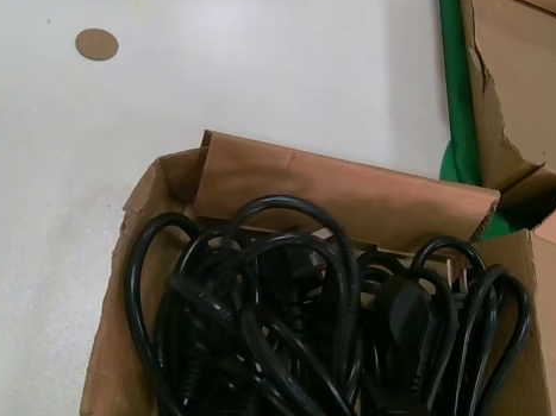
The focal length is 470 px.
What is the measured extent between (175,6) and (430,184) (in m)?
0.218

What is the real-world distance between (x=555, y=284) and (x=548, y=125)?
0.563 ft

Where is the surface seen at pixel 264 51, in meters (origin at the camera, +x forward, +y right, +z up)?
(0.340, -0.009, 0.113)

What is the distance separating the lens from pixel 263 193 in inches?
9.93

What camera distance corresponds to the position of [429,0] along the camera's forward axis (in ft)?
1.372

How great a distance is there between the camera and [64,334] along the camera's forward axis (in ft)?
0.750

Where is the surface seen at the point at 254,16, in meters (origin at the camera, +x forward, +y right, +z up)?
(0.352, -0.018, 0.144)

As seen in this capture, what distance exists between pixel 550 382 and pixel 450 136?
187 mm

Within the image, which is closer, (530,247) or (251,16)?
(530,247)

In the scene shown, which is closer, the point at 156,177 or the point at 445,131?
the point at 156,177

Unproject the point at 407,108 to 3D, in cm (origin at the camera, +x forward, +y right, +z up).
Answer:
(35.6, 9.9, 7.6)

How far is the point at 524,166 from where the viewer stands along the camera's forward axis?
291mm

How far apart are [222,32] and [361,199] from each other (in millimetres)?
166

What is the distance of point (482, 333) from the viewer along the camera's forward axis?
239 mm

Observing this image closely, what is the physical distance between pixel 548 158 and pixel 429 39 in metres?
0.138

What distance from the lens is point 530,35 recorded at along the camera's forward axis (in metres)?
0.430

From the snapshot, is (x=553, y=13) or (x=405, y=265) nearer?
(x=405, y=265)

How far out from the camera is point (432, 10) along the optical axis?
16.29 inches

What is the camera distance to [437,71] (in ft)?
1.256

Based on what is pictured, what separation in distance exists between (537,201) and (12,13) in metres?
0.367

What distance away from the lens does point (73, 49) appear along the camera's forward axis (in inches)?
11.70

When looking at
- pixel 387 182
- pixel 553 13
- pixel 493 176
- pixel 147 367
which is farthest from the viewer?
pixel 553 13

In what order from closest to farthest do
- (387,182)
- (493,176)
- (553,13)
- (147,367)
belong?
(147,367)
(387,182)
(493,176)
(553,13)
